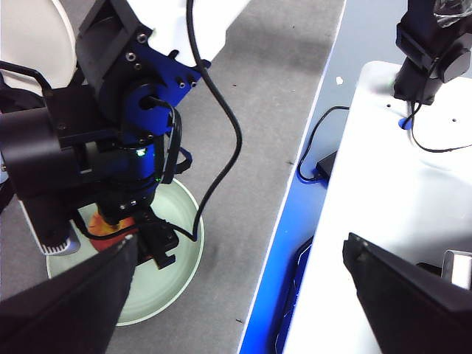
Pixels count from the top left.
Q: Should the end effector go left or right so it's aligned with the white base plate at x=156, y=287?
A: Left
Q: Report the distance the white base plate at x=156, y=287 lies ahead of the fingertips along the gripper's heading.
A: 9.1 in
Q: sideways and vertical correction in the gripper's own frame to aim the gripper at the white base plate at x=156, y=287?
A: Left 4.2 in; down 8.1 in
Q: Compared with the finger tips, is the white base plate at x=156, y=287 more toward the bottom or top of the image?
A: Bottom
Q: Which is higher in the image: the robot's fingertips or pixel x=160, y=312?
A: The robot's fingertips
